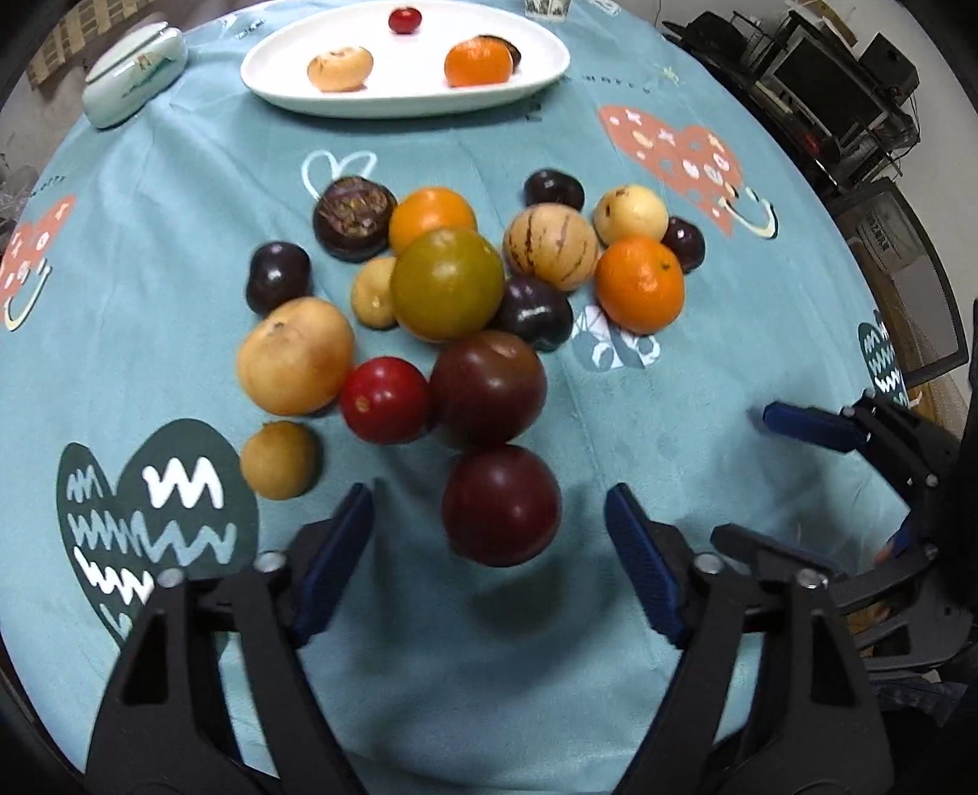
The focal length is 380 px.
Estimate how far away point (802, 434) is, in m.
0.138
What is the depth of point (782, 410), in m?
0.144
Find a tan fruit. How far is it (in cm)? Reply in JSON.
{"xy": [551, 244], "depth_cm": 13.6}
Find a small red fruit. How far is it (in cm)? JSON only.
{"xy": [385, 401], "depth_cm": 11.3}
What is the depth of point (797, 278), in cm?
21.9
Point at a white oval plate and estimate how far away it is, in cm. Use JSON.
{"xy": [405, 84], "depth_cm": 19.6}
